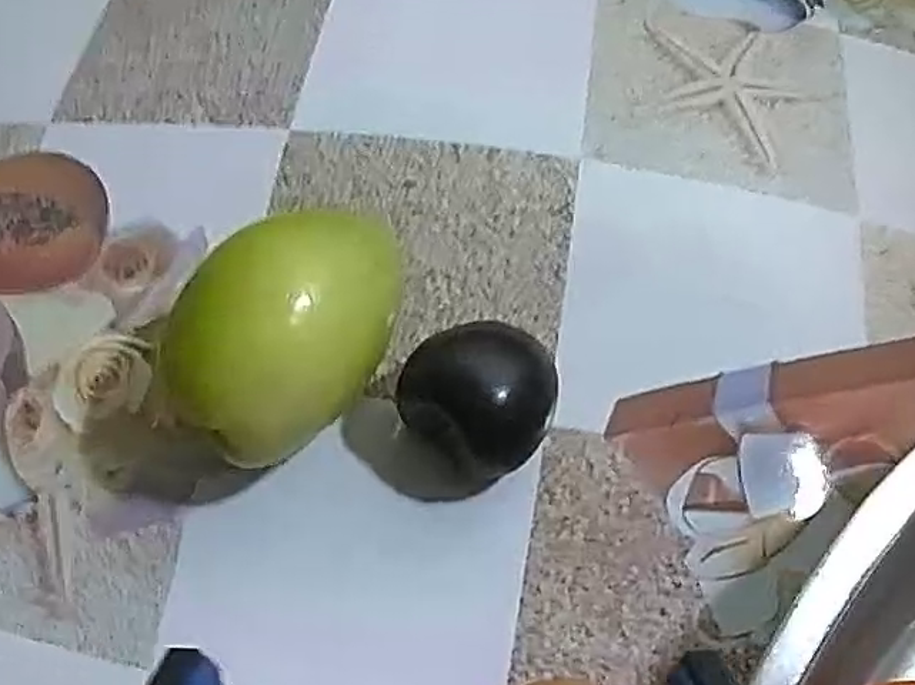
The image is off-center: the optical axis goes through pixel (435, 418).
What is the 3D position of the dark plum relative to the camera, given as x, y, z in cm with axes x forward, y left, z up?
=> (15.1, -0.8, 0.8)
